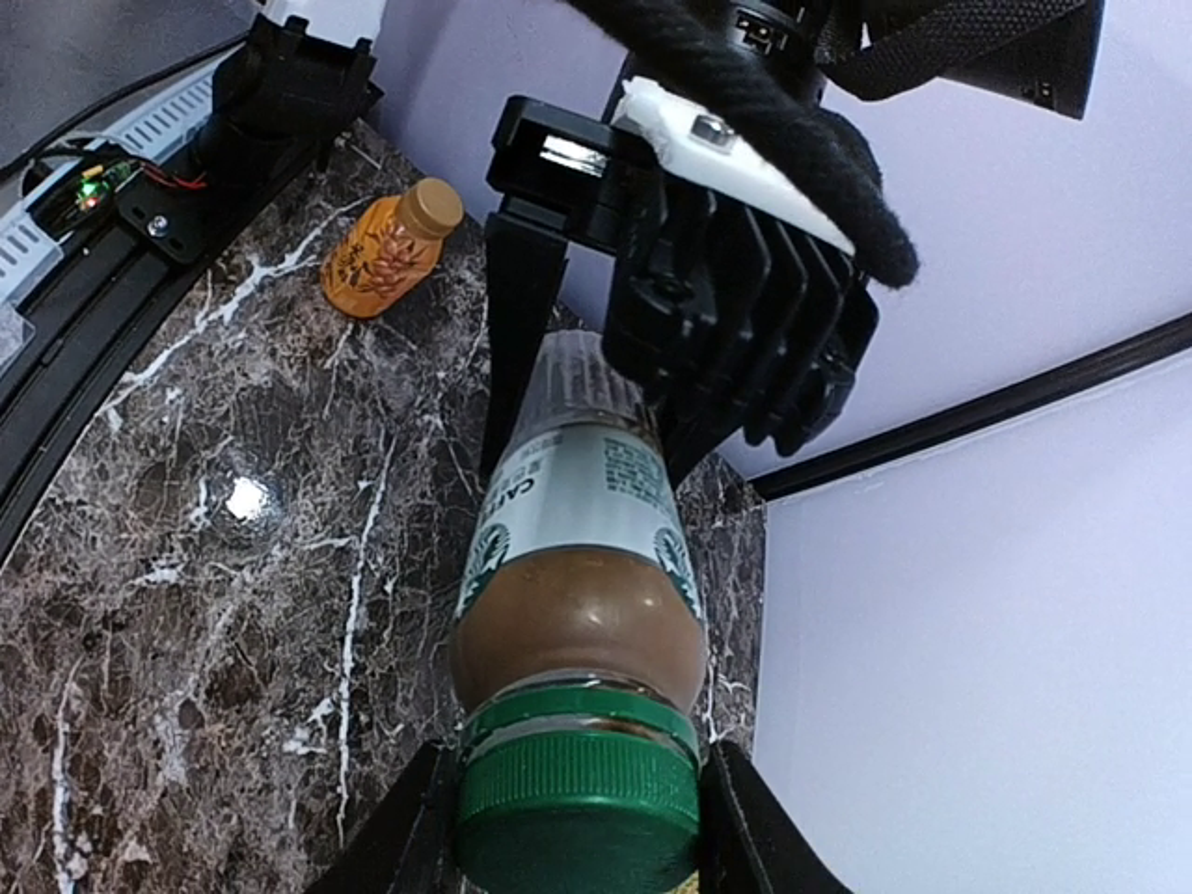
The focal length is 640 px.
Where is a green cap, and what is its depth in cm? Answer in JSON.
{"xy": [568, 811], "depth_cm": 7.4}
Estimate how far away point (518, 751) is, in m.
0.081
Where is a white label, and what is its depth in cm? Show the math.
Location: (585, 485)
Opposite edges: (479, 519), (680, 522)
Apparent span = √((680 - 479)² + (522 - 519)²) = 201 px
True span ≈ 4.2 cm
Depth = focal length · true span / apparent span = 640 · 4.2 / 201 = 13.4 cm
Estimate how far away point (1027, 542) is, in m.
0.590
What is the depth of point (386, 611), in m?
0.397
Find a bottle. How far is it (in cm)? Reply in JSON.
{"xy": [392, 250], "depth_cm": 39.3}
